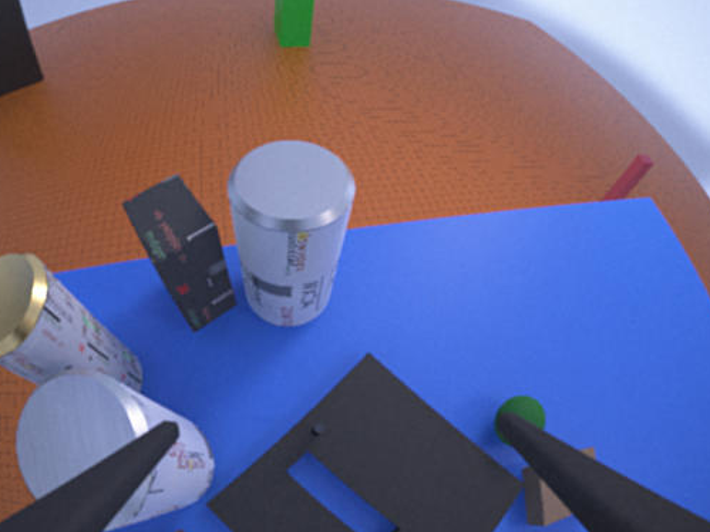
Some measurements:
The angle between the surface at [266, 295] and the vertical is 0 deg.
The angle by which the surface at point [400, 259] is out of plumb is 90 deg.
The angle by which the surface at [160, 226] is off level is 0 deg.
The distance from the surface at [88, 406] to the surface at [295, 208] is 12.3 cm.
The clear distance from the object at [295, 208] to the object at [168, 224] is 0.9 cm.
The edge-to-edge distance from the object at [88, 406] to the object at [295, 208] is 9.2 cm.
